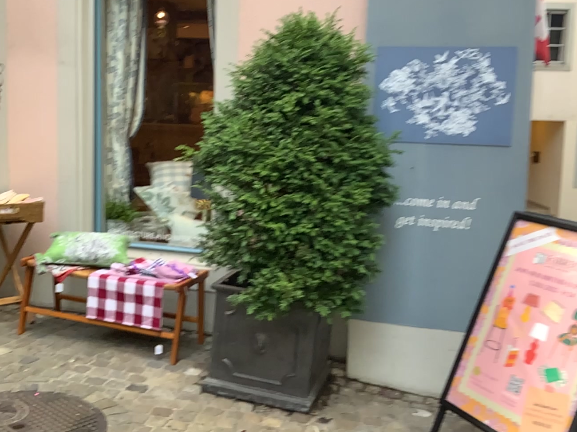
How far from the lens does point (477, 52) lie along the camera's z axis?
3.60m

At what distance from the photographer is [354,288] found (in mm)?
3295

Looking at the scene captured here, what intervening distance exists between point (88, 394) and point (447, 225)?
197 cm

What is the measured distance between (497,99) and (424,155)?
0.46 m

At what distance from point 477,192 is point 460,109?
1.43ft

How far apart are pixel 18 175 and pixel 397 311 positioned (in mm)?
2601

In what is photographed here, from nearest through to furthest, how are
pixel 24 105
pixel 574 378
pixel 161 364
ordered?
1. pixel 574 378
2. pixel 161 364
3. pixel 24 105

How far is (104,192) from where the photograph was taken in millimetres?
4797

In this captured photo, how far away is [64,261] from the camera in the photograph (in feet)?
13.3

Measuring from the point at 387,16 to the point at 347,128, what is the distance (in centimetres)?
94

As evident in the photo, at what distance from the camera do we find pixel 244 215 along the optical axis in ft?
10.2

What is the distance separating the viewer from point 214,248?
3.44 meters

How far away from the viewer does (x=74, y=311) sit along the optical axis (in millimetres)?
4222

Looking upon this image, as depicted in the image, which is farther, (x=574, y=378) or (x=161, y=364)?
(x=161, y=364)

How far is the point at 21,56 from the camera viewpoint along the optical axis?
4.52 meters

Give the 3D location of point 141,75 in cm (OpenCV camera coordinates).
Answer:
(-98, -94, 470)

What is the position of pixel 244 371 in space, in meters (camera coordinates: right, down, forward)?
(-0.21, 0.76, 3.49)

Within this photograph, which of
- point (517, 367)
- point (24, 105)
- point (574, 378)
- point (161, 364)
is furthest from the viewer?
point (24, 105)

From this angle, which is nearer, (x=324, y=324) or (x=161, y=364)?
(x=324, y=324)

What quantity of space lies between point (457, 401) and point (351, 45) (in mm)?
1597

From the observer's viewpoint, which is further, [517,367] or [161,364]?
[161,364]

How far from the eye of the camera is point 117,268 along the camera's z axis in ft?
12.9

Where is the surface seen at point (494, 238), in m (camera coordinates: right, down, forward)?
(1.06, 0.12, 3.68)
